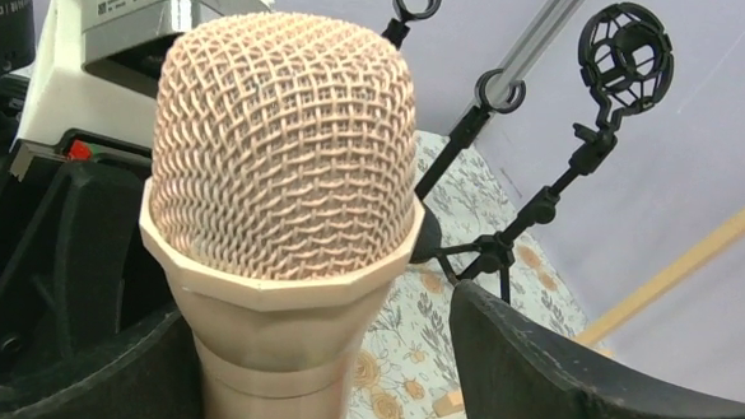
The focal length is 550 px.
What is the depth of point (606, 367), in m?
0.09
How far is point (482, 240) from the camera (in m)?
0.54
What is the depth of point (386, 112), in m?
0.08
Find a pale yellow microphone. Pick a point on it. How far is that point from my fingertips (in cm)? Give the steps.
Where the fingertips would meet: pixel (334, 293), depth ~ 14.9 cm
Pale yellow microphone: pixel (282, 209), depth ~ 8.0 cm
Ahead = object depth - fingertip depth = 8.0 - 14.9 = -6.9 cm
Right of the fingertips ~ -0.7 cm
Down from the fingertips ~ -2.1 cm
Total distance = sqrt(ahead**2 + right**2 + down**2) = sqrt((-6.9)**2 + (-0.7)**2 + (-2.1)**2) = 7.2 cm
